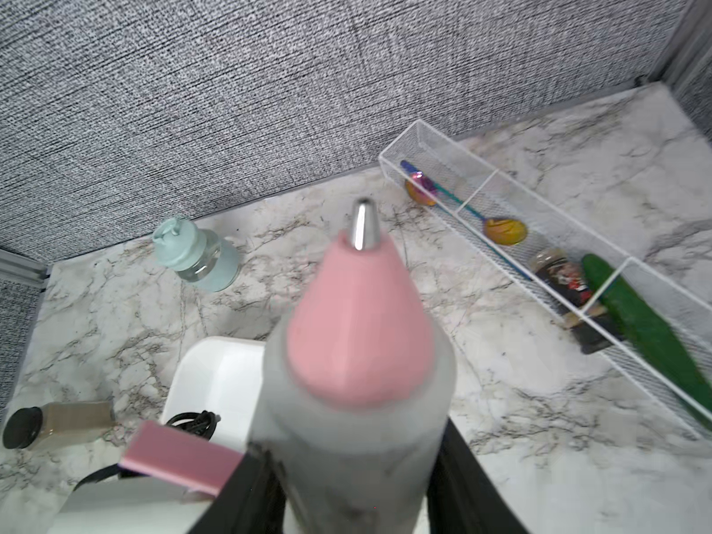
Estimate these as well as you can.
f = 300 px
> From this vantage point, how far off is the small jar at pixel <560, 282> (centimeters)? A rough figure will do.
Estimated at 32 cm.
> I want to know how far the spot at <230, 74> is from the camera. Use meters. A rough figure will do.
I'd estimate 0.38 m.
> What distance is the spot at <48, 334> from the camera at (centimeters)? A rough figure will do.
The depth is 57 cm.
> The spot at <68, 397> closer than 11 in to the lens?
no
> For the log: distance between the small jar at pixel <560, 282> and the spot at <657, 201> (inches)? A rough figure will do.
Somewhere around 7 in.
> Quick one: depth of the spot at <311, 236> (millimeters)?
482 mm or so.
